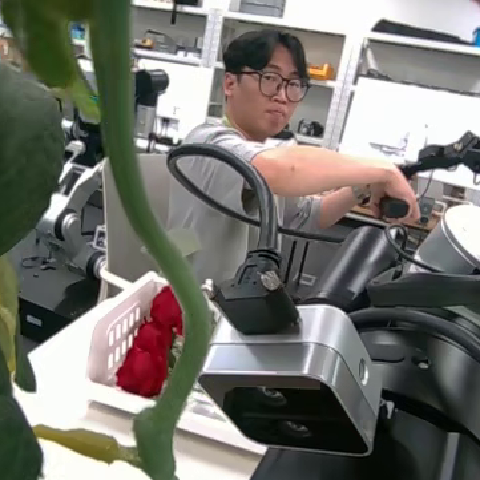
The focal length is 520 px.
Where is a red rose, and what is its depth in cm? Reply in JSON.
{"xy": [166, 310], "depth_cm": 86.7}
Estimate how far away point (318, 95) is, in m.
5.122
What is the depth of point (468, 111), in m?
2.918
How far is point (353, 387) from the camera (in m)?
0.138
